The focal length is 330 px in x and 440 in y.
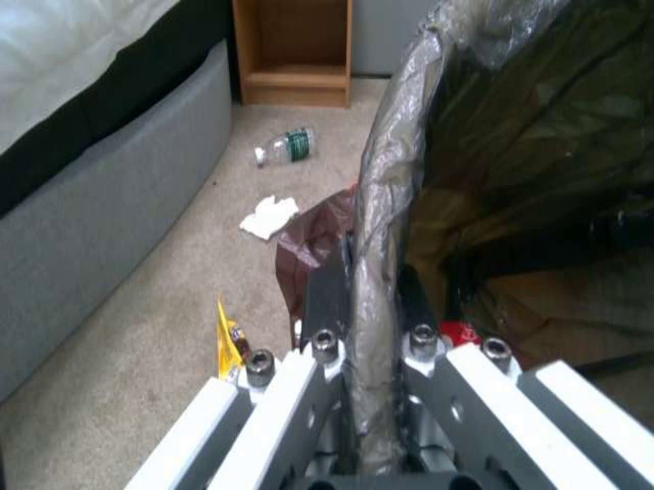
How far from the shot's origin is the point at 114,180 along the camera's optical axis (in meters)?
0.565

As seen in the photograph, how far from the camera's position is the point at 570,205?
0.181 metres

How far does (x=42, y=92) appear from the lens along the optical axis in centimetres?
41.4

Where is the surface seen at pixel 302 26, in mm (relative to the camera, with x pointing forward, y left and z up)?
(1270, 90, 635)

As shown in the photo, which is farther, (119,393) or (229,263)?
(229,263)

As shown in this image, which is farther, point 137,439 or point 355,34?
point 355,34

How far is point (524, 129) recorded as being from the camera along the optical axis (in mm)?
145

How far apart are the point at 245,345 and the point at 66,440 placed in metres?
0.249

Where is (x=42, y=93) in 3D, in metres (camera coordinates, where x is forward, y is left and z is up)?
(0.414, 0.358, 0.145)

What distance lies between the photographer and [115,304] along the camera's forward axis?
0.586 meters

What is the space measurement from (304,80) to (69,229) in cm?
85.4

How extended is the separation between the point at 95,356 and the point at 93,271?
10.6 cm

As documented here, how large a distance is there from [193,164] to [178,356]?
37.5 cm

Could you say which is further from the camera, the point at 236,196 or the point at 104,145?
the point at 236,196

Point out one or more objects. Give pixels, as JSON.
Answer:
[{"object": "brown bag liner", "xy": [381, 224]}]

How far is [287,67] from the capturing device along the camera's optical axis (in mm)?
1257

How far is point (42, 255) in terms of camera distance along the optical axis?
1.540ft

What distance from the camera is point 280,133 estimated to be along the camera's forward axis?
1047 mm
